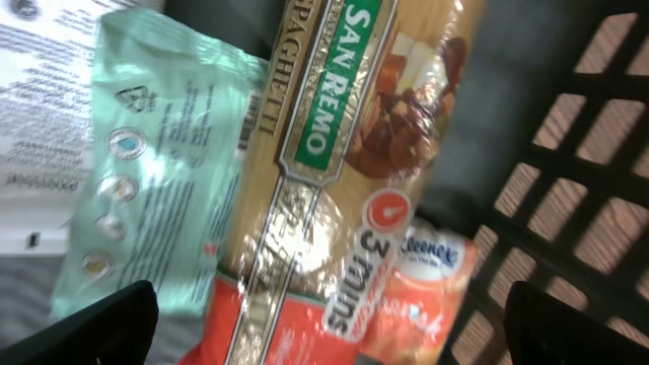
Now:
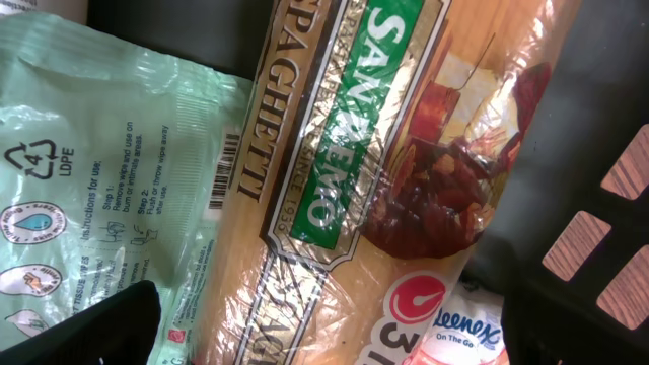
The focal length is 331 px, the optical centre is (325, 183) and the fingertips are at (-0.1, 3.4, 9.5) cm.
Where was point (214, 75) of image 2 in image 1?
[243, 55]
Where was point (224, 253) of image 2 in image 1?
[248, 176]
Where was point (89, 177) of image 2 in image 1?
[164, 114]
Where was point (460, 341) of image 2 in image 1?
[427, 261]
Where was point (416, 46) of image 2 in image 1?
[378, 29]
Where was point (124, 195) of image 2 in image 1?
[183, 129]
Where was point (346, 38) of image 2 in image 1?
[331, 24]
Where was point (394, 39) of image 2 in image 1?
[363, 25]
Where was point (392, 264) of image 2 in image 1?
[368, 183]
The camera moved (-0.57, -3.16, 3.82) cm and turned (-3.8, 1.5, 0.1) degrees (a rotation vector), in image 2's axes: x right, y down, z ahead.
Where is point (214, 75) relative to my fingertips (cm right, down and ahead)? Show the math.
Match in image 1: (243, 55)
Lens distortion: small
Without the rotation = (243, 55) rotated by (3.8, -1.5, -0.1) degrees = (231, 28)
Shift in y = 28 - 75 = -47 px
Pixels from centre = 28 - 183 = -155 px
Depth = (focal length * move down - pixels from centre * move ahead) / shift = (331 * (-3.16) - (-155) * 3.82) / (-47) = (-1045.96 - (-592.1)) / (-47) = -453.86 / (-47) = 9.7 cm
Right of the camera = (x - centre x) * depth / focal length = (214 - 325) * 9.7 / 331 = -3.3 cm
Down from the camera = (y - centre y) * depth / focal length = (75 - 183) * 9.7 / 331 = -3.2 cm
Offset = (right, down, depth) - fingertips = (-3.3, -3.2, 9.7) - (-0.1, 3.4, 9.5) = (-3.2, -6.6, 0.2) cm
If I closed now, would that point be between the fingertips? no
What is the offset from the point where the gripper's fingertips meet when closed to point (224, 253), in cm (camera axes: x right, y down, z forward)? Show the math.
Match in image 1: (248, 176)
Lens distortion: small
Without the rotation = (248, 176) rotated by (3.8, -1.5, -0.1) degrees = (238, 154)
Shift in y = 154 - 253 = -99 px
Pixels from centre = 154 - 183 = -29 px
Depth = (focal length * move down - pixels from centre * move ahead) / shift = (331 * (-3.16) - (-29) * 3.82) / (-99) = (-1045.96 - (-110.78)) / (-99) = -935.18 / (-99) = 9.4 cm
Right of the camera = (x - centre x) * depth / focal length = (224 - 325) * 9.4 / 331 = -2.9 cm
Down from the camera = (y - centre y) * depth / focal length = (253 - 183) * 9.4 / 331 = 2.0 cm
Offset = (right, down, depth) - fingertips = (-2.9, 2.0, 9.4) - (-0.1, 3.4, 9.5) = (-2.8, -1.4, -0.1) cm
If I closed now, would that point be between the fingertips? maybe
